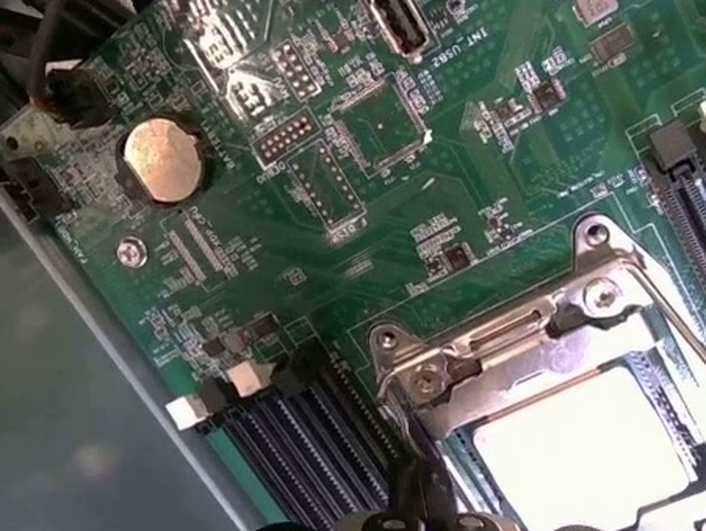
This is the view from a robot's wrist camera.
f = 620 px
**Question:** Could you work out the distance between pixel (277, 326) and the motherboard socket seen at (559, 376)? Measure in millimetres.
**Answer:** 72

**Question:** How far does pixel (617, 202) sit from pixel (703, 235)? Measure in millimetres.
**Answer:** 20

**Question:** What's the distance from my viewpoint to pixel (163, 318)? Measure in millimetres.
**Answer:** 168

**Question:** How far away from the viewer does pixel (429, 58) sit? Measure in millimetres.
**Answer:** 135

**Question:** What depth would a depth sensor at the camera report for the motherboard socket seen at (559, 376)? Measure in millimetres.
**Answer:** 143

